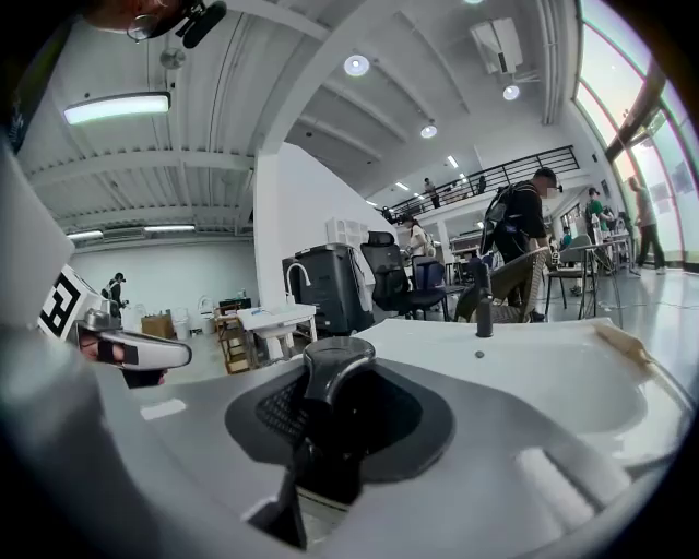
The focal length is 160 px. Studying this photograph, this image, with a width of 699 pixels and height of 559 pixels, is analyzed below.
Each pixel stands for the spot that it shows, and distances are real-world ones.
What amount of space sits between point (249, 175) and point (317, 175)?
1.533 m

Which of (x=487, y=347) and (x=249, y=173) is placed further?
(x=249, y=173)

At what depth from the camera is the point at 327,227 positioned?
10.349ft

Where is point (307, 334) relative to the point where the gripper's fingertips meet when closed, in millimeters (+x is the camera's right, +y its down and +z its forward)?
(-391, 580, 1599)

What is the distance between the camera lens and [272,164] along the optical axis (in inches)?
65.77

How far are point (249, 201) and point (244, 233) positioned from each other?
1.838 m

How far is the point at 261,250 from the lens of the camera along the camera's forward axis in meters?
1.551

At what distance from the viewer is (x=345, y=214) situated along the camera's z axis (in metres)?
3.491

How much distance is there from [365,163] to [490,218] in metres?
6.549

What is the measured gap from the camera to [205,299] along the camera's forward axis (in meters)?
3.675

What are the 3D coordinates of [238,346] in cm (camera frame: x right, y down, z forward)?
(-155.6, 104.3, 208.7)

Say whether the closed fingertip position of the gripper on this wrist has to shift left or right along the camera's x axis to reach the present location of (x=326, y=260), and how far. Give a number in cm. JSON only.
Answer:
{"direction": "left", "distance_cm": 17.2}

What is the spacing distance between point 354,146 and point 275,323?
704.0cm

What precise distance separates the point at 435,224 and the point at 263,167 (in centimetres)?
569.0

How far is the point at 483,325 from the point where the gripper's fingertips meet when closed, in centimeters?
41.1

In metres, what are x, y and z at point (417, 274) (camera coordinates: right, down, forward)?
(0.770, -0.015, 1.647)

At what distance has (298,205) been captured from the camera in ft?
9.141

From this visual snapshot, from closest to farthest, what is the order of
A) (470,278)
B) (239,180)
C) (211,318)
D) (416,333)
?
(416,333) < (239,180) < (211,318) < (470,278)

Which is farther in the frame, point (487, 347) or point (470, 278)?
point (470, 278)

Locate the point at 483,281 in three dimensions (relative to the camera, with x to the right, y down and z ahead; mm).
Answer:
(327, 12, 322)

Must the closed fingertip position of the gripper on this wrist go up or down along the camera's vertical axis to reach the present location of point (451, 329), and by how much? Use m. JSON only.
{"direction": "down", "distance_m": 0.099}

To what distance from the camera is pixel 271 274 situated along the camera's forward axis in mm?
1588

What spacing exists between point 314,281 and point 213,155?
7.269 ft

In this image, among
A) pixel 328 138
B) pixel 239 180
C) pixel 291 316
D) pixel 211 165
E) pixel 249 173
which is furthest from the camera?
pixel 328 138

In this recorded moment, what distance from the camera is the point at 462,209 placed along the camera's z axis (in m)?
4.495

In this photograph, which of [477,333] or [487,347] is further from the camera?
[477,333]

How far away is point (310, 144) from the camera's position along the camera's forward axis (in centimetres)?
476.0
